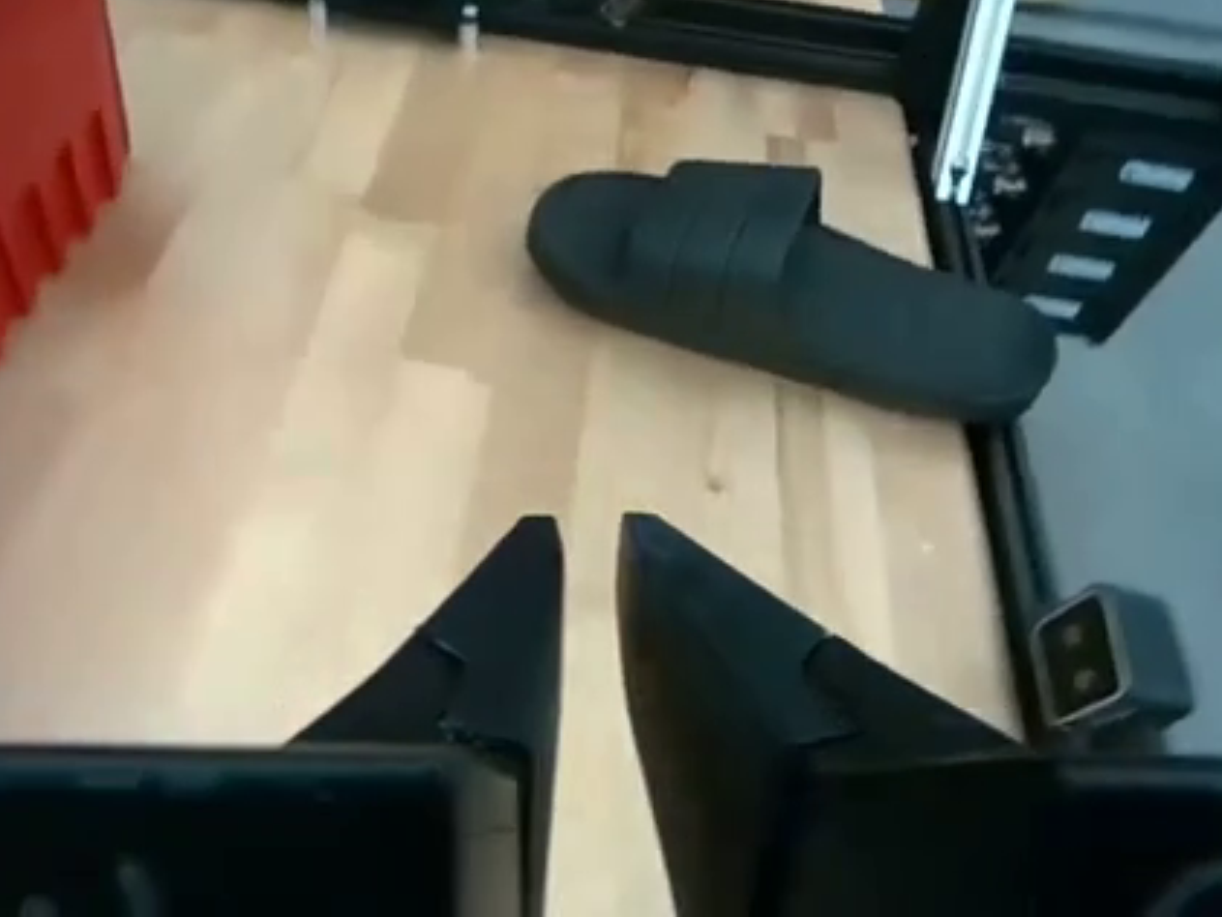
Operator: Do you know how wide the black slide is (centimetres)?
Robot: Just about 8.8 cm.
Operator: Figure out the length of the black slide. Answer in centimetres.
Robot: Best guess, 26.8 cm.
